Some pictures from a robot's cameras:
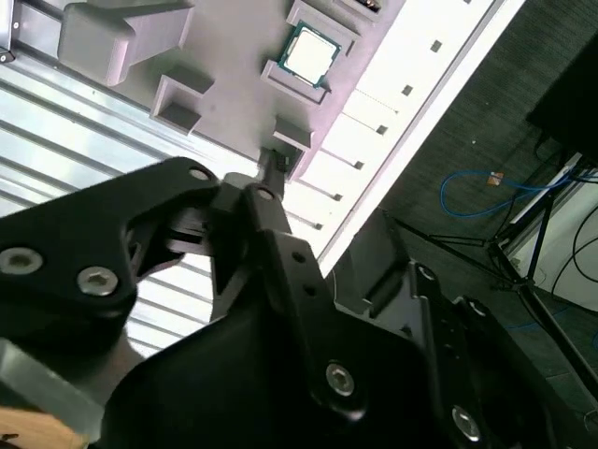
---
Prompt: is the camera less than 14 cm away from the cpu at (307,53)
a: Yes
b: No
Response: b

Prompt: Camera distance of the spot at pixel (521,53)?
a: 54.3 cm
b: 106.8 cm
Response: b

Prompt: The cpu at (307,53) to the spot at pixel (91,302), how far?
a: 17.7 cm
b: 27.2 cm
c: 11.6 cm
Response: b

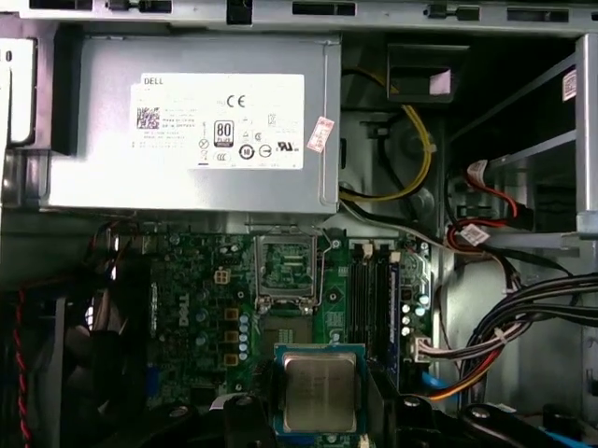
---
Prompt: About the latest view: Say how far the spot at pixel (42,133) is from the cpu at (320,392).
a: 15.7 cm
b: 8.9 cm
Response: a

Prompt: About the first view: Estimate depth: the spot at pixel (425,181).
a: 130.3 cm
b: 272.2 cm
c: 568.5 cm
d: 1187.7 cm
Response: a

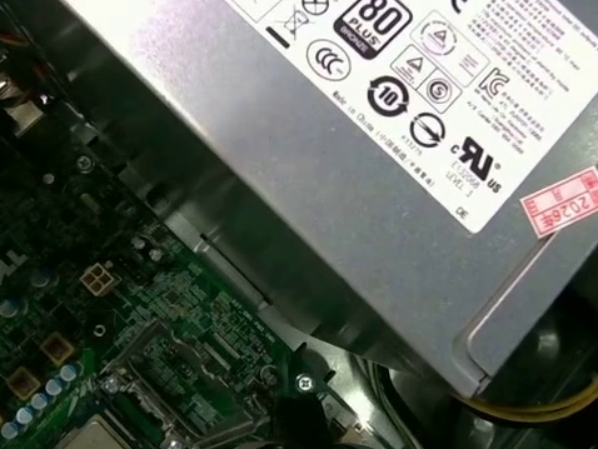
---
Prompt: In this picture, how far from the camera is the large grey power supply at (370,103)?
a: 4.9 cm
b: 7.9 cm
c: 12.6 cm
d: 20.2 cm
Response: b

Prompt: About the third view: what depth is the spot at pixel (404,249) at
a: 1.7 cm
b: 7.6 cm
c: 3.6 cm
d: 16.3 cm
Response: b

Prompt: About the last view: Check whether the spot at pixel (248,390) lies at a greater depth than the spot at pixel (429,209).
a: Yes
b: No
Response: a

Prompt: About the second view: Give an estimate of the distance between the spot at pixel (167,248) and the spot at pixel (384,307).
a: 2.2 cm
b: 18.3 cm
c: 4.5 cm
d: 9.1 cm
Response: b

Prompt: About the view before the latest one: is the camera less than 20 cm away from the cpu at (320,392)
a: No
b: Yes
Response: b

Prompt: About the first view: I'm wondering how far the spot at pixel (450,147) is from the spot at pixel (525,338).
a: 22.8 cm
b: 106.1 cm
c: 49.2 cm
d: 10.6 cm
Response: b

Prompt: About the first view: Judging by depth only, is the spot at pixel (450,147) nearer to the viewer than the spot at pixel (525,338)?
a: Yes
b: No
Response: a

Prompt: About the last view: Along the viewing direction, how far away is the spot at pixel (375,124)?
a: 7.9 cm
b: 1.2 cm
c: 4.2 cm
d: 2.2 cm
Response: a

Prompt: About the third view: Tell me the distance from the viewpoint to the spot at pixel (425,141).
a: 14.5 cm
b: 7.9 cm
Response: b

